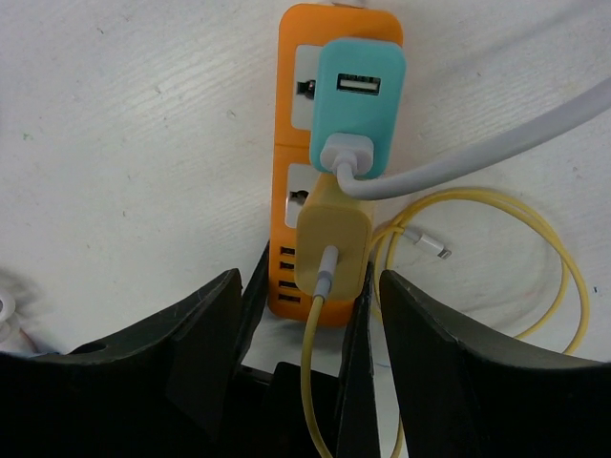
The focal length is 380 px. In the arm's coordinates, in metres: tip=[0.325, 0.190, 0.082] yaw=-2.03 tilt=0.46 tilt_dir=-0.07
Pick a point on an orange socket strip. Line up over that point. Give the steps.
Orange socket strip: pixel (308, 24)
Going straight down, the gripper lands at: (310, 278)
Offset right in the image ~ -0.007 m
Offset up in the image ~ 0.093 m
Image right, in the arm's axes = (cos(yaw), sin(yaw)) = (cos(-2.03), sin(-2.03)) = (-0.443, -0.896)
Image up, in the arm's axes = (-sin(yaw), cos(yaw)) = (0.896, -0.443)
Move = offset right * image right + offset up * image up = -0.007 * (-0.443, -0.896) + 0.093 * (0.896, -0.443) = (0.086, -0.035) m
Target = tip + move = (0.325, 0.190) + (0.086, -0.035) = (0.411, 0.155) m
Distance to move = sqrt(0.086**2 + (-0.035)**2) = 0.093 m
Lined up before moving (within 0.02 m)? 0.093 >= 0.02, so no
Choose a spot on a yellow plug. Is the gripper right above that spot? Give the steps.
Yellow plug: pixel (336, 219)
Going straight down, the gripper lands at: (310, 278)
Offset right in the image ~ 0.010 m
Offset up in the image ~ 0.027 m
Image right, in the arm's axes = (cos(yaw), sin(yaw)) = (cos(-2.03), sin(-2.03)) = (-0.443, -0.896)
Image up, in the arm's axes = (-sin(yaw), cos(yaw)) = (0.896, -0.443)
Move = offset right * image right + offset up * image up = 0.010 * (-0.443, -0.896) + 0.027 * (0.896, -0.443) = (0.020, -0.021) m
Target = tip + move = (0.325, 0.190) + (0.020, -0.021) = (0.345, 0.169) m
Distance to move = sqrt(0.020**2 + (-0.021)**2) = 0.029 m
Lined up (within 0.02 m)? 0.029 >= 0.02, so no
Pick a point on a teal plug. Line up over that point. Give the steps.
Teal plug: pixel (361, 72)
Going straight down, the gripper lands at: (310, 278)
Offset right in the image ~ 0.015 m
Offset up in the image ~ 0.076 m
Image right, in the arm's axes = (cos(yaw), sin(yaw)) = (cos(-2.03), sin(-2.03)) = (-0.443, -0.896)
Image up, in the arm's axes = (-sin(yaw), cos(yaw)) = (0.896, -0.443)
Move = offset right * image right + offset up * image up = 0.015 * (-0.443, -0.896) + 0.076 * (0.896, -0.443) = (0.061, -0.047) m
Target = tip + move = (0.325, 0.190) + (0.061, -0.047) = (0.386, 0.143) m
Distance to move = sqrt(0.061**2 + (-0.047)**2) = 0.077 m
Lined up before moving (within 0.02 m)? 0.077 >= 0.02, so no
